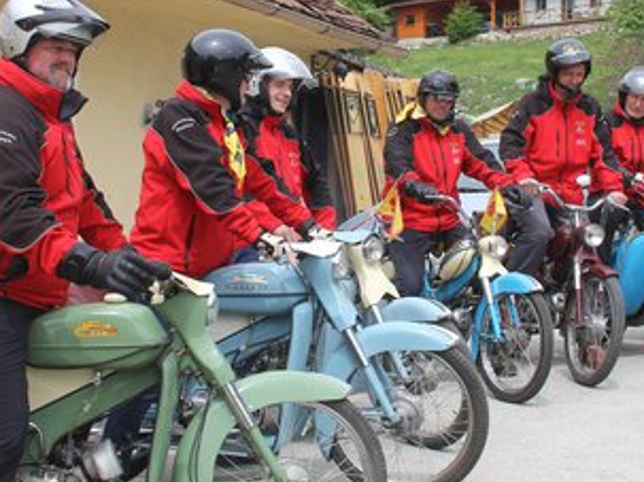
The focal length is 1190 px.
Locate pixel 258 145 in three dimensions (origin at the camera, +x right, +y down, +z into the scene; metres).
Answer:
(-0.35, -0.53, 6.62)

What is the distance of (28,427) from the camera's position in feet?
13.0

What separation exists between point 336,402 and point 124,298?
2.71 ft

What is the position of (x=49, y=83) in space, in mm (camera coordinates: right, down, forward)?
(-922, -533, 4031)

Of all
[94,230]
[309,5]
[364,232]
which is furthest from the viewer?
[309,5]

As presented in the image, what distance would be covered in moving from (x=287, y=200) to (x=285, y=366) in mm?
1175

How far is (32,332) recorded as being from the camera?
13.2ft

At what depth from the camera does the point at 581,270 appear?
773 centimetres

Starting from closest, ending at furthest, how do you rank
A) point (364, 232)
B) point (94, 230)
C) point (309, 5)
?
point (94, 230) → point (364, 232) → point (309, 5)

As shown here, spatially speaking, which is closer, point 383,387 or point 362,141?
point 383,387

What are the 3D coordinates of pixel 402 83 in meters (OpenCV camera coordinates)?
(1.20, -2.34, 17.77)

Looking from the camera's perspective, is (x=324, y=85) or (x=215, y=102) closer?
(x=215, y=102)

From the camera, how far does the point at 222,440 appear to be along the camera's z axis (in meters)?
4.10

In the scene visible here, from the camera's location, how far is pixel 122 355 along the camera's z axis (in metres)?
4.02

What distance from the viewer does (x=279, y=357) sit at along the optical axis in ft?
17.1

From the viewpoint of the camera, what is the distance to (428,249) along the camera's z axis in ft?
25.3

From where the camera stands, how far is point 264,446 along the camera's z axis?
4128mm

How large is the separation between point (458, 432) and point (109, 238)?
5.67 feet

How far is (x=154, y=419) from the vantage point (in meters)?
4.42

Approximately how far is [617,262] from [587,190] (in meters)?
0.56

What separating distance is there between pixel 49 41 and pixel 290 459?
1.67 metres

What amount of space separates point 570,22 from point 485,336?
65.4 metres
